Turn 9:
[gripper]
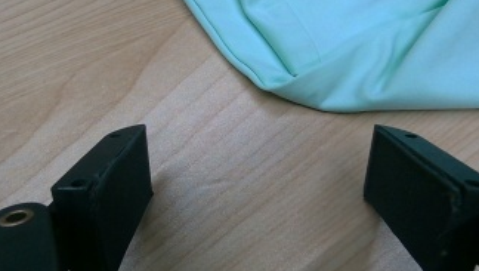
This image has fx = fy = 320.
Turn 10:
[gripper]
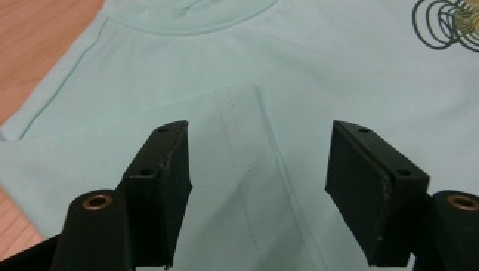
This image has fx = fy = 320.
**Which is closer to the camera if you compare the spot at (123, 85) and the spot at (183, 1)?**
The spot at (123, 85).

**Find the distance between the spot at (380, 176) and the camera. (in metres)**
Roughly 0.073 m.

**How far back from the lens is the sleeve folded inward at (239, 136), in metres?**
Roughly 0.144 m.

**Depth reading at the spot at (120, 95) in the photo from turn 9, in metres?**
Roughly 0.120 m.

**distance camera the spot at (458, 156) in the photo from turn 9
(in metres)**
Roughly 0.111 m.

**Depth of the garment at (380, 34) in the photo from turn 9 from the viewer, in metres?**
Roughly 0.126 m.

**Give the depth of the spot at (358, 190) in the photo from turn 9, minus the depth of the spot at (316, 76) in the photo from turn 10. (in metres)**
-0.053 m.

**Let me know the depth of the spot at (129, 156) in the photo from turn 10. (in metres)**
Roughly 0.141 m.

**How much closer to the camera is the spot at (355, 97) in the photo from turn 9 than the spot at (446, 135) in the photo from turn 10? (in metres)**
0.025 m.

